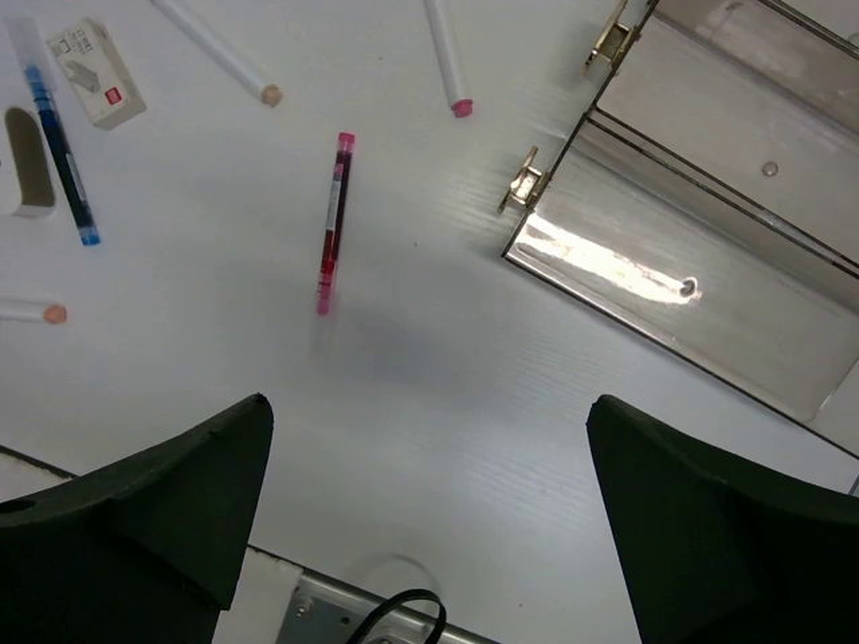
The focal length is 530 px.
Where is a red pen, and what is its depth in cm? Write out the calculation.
Position in the image: (346, 140)
Edges: (321, 314), (347, 132)
Apparent span = sqrt((347 - 321)^2 + (314 - 132)^2) = 184 px
Real span: about 11.3 cm
Depth = focal length * real span / apparent span = 530 * 11.3 / 184 = 32.5 cm
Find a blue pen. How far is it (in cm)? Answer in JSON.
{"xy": [28, 46], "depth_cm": 32.6}
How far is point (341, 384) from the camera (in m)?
0.346
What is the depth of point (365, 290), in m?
0.335
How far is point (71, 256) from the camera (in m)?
0.346
